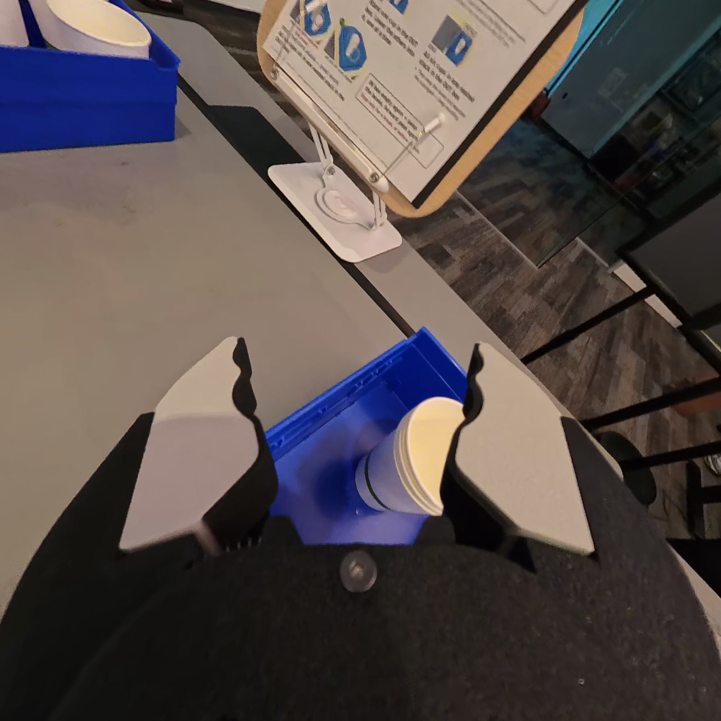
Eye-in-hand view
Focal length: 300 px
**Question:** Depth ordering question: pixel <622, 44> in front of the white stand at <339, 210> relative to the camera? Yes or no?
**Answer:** no

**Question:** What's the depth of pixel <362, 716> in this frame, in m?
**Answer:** approximately 0.036 metres

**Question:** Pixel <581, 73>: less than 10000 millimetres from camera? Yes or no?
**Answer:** yes

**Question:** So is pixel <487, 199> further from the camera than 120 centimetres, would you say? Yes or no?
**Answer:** yes

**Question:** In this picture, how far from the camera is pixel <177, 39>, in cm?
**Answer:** approximately 58.4 centimetres

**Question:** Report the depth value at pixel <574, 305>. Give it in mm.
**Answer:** approximately 2436 millimetres

